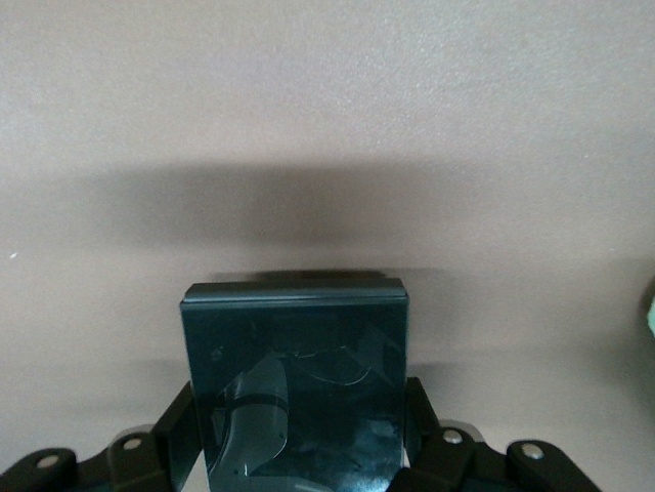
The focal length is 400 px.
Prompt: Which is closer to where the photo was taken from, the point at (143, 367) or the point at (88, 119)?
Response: the point at (88, 119)

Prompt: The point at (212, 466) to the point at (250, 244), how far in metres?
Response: 0.078 m

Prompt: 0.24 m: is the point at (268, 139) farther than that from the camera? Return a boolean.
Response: false

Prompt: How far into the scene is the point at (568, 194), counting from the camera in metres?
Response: 0.128 m

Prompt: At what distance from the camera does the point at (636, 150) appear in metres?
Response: 0.123 m

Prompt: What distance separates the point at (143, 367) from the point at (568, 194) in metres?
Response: 0.169 m

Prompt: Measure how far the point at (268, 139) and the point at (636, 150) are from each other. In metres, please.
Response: 0.117 m

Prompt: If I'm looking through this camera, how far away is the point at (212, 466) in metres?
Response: 0.136 m

